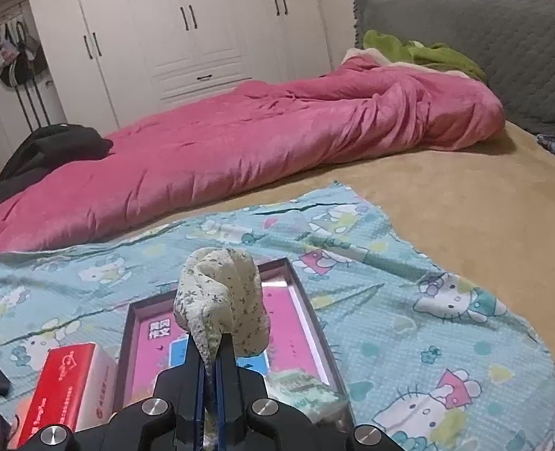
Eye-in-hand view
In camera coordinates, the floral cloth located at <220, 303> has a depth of 12 centimeters.
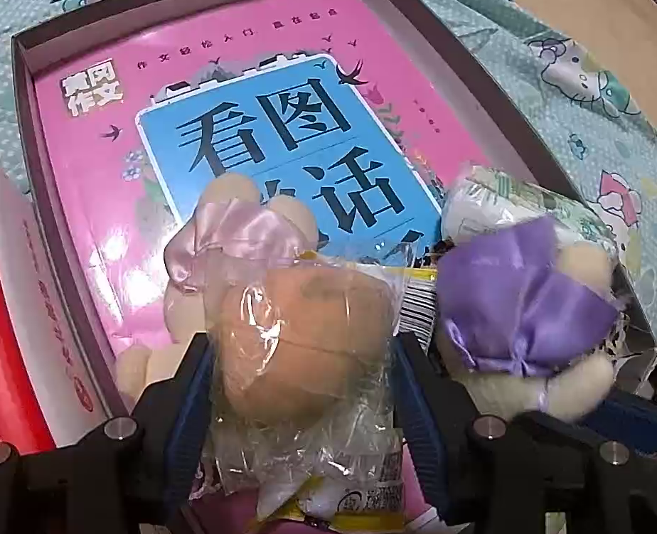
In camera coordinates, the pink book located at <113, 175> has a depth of 18 centimeters.
